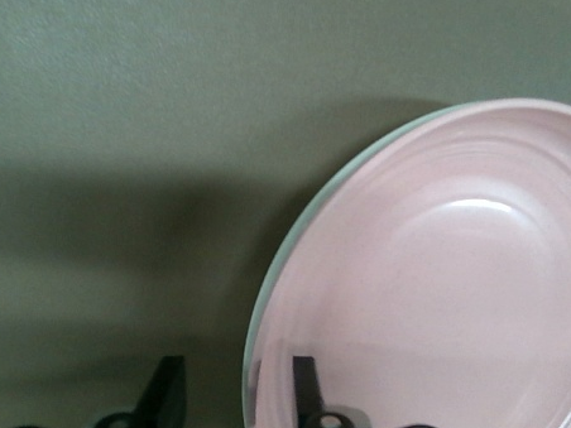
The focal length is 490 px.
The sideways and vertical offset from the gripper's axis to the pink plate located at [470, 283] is 3.6 in right and 1.0 in up.
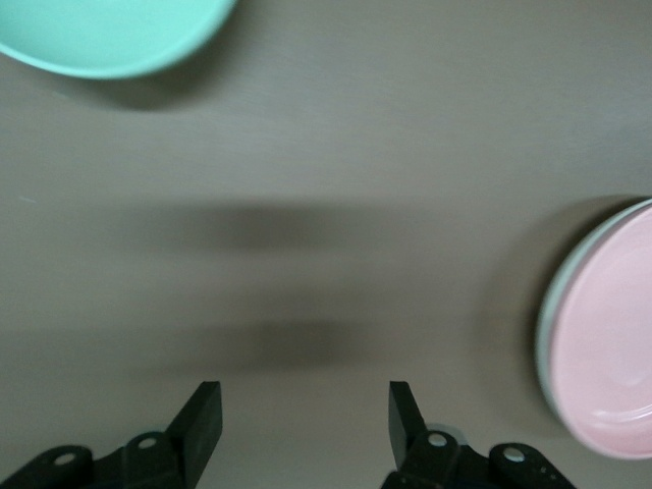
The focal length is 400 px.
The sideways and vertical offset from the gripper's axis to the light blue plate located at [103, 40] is 4.1 in left and 6.5 in up.
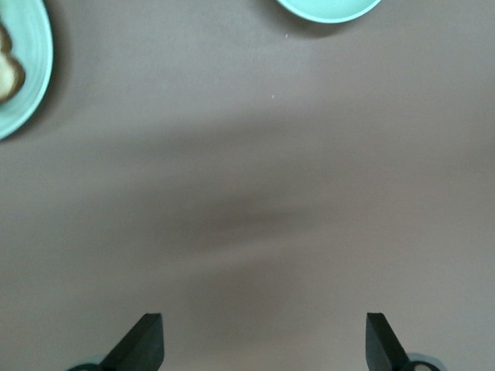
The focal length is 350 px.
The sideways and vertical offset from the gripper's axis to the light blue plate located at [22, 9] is 8.4 in left and 8.0 in up.
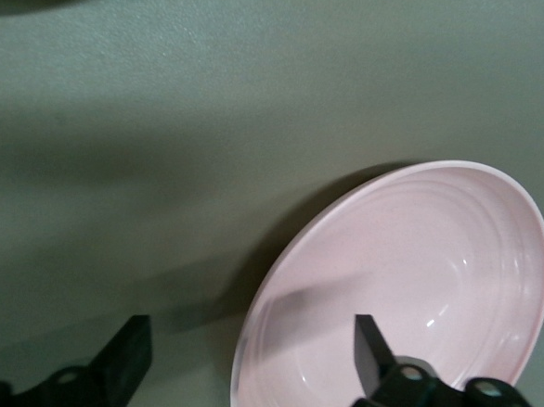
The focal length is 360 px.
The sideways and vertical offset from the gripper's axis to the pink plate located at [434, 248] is 3.9 in right and 1.0 in up.
